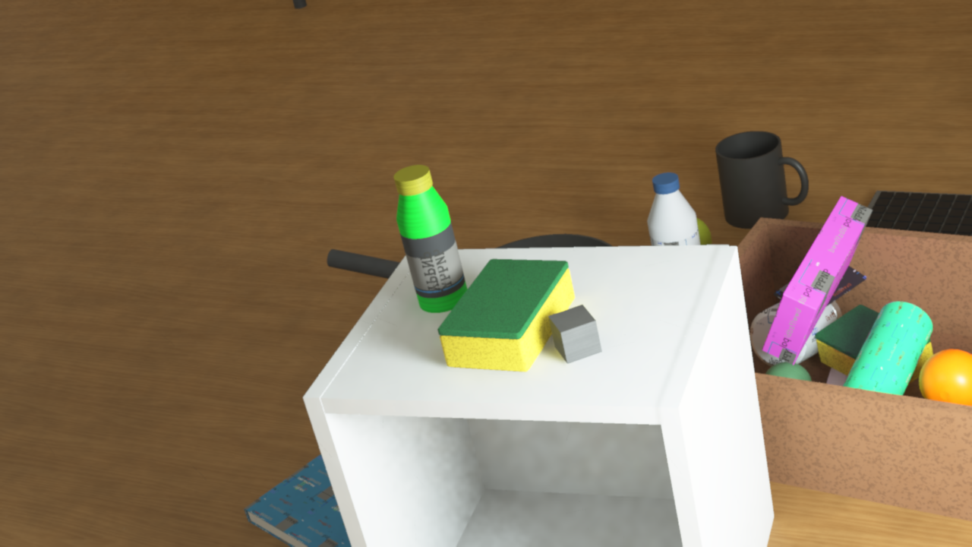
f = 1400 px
Estimate the camera's range to the can at pixel [891, 349].
(A) 0.4 m
(B) 1.3 m
(C) 0.6 m
(D) 0.9 m
B
Estimate the camera's range to the block at pixel [575, 333].
(A) 1.1 m
(B) 2.1 m
(C) 4.3 m
(D) 8.5 m
A
Estimate the camera's range to the box at pixel [816, 280].
(A) 10.4 m
(B) 1.4 m
(C) 5.3 m
(D) 2.7 m
B
Estimate the camera's range to the bottle at pixel [428, 241].
(A) 1.2 m
(B) 2.4 m
A
Estimate the camera's range to the spot at [950, 63].
(A) 2.1 m
(B) 3.7 m
(C) 0.7 m
(D) 1.2 m
A
Estimate the camera's range to the spot at [929, 194].
(A) 0.9 m
(B) 1.8 m
B
